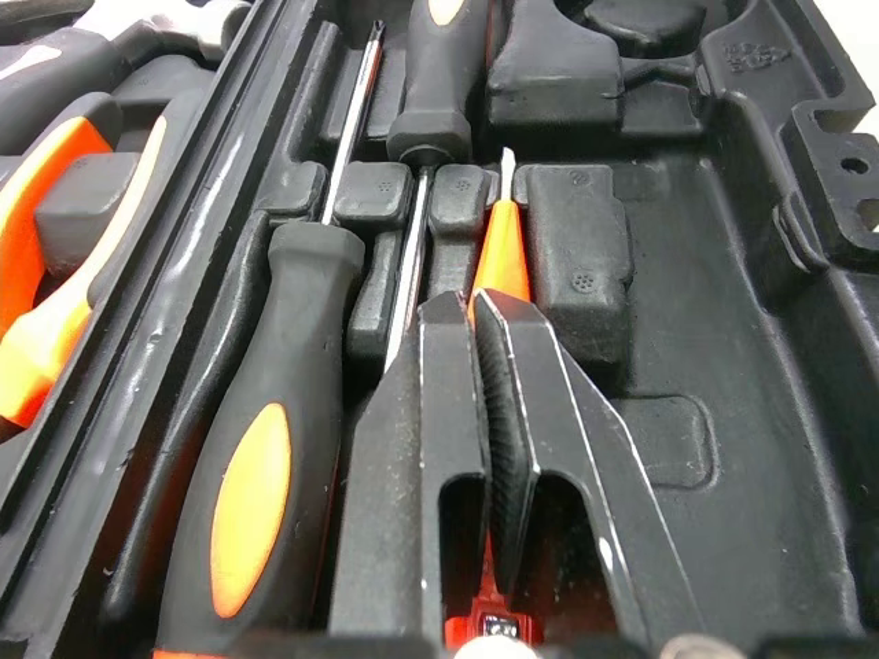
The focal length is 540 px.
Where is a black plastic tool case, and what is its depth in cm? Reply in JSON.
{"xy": [728, 287], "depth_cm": 12.3}
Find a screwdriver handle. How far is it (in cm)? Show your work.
Location: (447, 48)
Opposite edges: (406, 75), (474, 86)
Apparent size = sqrt((474 - 406)**2 + (86 - 75)**2) = 69 px
Real size ~ 1.9 cm
Depth = focal length * real size / apparent size = 540 * 1.9 / 69 = 14.9 cm
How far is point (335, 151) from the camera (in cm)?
15.8
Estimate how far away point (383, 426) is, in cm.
6.4
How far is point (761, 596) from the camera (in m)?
0.089
